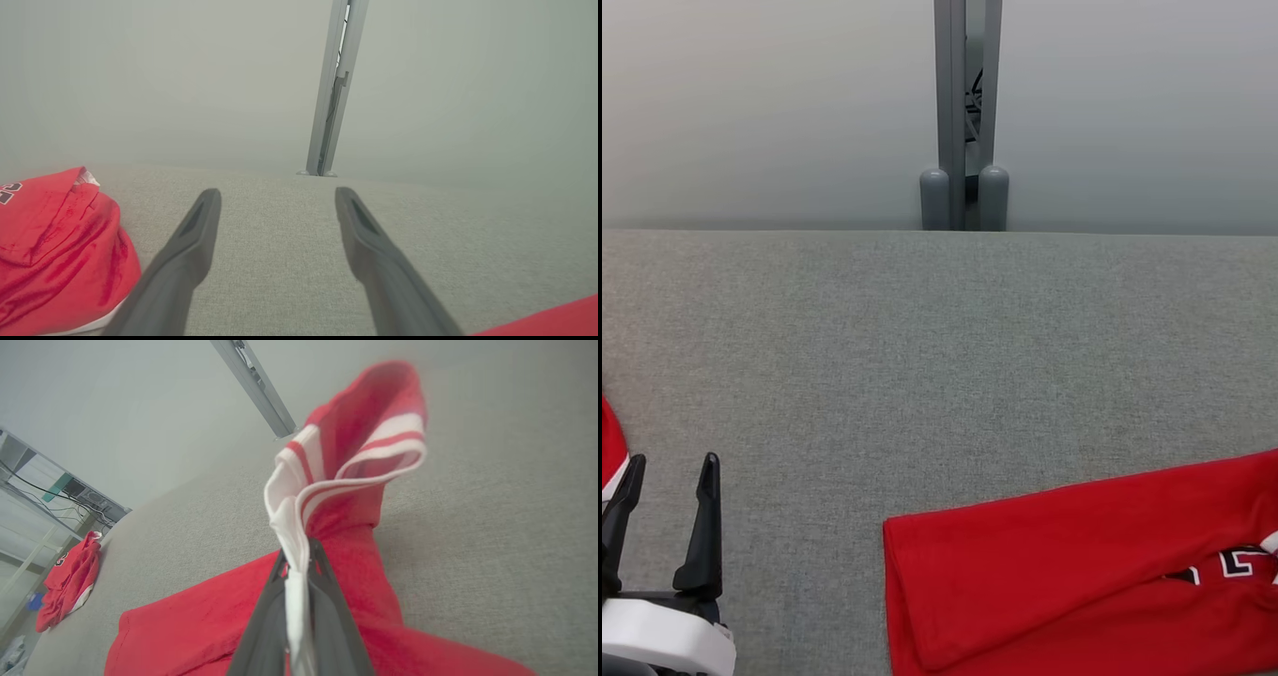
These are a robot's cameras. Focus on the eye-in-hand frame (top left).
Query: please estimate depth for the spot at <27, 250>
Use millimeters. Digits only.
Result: 206
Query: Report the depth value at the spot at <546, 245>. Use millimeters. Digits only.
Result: 373
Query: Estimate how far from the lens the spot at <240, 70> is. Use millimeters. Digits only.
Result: 645
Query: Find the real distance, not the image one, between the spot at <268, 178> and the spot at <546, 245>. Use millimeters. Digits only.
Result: 371
